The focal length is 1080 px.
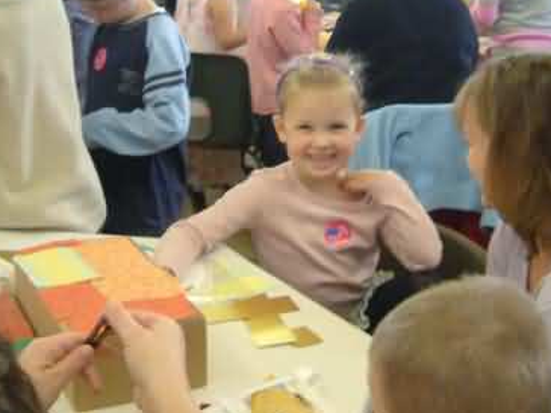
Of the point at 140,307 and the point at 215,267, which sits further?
the point at 215,267

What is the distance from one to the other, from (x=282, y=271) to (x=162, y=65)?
0.77m

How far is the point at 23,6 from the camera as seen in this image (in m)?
2.13

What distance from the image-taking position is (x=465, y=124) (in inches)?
67.6

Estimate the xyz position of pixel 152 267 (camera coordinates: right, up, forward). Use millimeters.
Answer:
(-196, -96, 1748)

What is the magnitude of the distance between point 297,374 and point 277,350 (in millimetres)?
101

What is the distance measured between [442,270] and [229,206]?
0.46 m

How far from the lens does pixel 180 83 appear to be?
2.82m

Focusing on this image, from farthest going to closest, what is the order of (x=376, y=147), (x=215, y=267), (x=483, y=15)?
(x=483, y=15)
(x=376, y=147)
(x=215, y=267)

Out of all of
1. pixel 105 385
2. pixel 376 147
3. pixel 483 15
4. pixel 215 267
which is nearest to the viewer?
pixel 105 385

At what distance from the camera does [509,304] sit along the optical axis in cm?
125

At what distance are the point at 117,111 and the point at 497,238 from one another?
129 centimetres

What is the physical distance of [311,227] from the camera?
2241 mm

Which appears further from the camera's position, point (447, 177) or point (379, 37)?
point (379, 37)

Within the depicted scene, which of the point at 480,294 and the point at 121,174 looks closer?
the point at 480,294

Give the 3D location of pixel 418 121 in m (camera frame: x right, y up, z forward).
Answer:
(0.37, 0.22, 2.74)

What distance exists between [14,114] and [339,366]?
2.91ft

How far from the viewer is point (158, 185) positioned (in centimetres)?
295

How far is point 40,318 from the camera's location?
1652 mm

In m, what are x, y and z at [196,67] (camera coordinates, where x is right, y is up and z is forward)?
(-0.29, 0.51, 4.00)

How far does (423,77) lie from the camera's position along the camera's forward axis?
3387 mm

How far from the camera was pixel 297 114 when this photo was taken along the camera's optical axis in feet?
7.35

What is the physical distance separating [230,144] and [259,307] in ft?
7.39
